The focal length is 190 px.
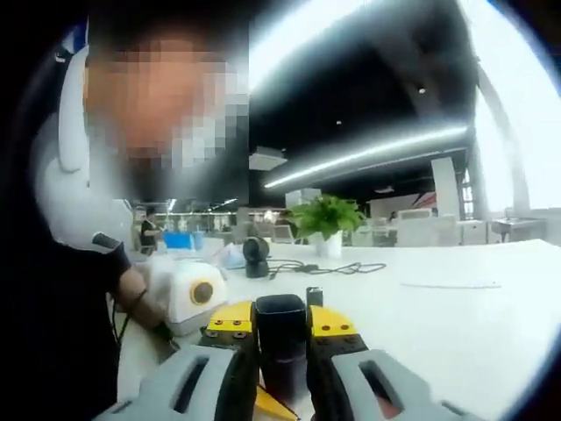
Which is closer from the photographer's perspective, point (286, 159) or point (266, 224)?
point (286, 159)

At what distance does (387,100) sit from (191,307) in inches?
124.17

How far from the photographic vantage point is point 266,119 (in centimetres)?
278.3

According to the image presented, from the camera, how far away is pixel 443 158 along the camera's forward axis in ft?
11.30

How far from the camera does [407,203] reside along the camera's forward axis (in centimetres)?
434.7

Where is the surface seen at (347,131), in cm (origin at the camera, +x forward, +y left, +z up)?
(312.5, -110.2, 160.9)

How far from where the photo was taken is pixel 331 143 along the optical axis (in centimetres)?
362.2

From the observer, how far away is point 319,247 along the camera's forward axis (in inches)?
36.54

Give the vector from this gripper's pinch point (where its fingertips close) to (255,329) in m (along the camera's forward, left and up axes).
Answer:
(-0.042, 0.030, -0.006)

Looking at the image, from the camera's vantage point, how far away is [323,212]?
0.86m

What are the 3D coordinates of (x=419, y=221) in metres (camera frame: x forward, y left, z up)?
(1.094, -0.934, -0.038)

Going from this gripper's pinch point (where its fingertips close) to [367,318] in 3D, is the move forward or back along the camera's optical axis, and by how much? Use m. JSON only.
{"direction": "forward", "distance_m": 0.140}

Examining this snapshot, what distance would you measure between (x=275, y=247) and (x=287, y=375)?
51.57 inches

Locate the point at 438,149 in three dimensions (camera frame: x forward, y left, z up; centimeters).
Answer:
(329.6, -374.6, 167.3)

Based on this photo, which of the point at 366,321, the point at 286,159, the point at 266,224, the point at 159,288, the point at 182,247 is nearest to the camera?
the point at 159,288

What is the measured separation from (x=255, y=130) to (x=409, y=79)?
2.70 m

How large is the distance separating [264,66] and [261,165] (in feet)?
9.15

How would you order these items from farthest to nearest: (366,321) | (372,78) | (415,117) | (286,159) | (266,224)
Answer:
(266,224)
(286,159)
(415,117)
(372,78)
(366,321)

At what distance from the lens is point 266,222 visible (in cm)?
524.0

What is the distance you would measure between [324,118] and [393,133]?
59.01 inches

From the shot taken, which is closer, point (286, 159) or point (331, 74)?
point (331, 74)

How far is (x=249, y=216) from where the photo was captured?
5.31 metres

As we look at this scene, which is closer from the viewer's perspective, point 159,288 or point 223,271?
point 159,288

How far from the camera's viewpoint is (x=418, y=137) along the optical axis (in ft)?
9.18

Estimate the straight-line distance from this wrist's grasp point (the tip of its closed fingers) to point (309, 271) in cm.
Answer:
52.7

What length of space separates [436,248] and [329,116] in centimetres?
269.3

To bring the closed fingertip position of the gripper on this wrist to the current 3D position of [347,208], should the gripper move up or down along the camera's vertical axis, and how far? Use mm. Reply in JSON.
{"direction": "up", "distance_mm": 93}
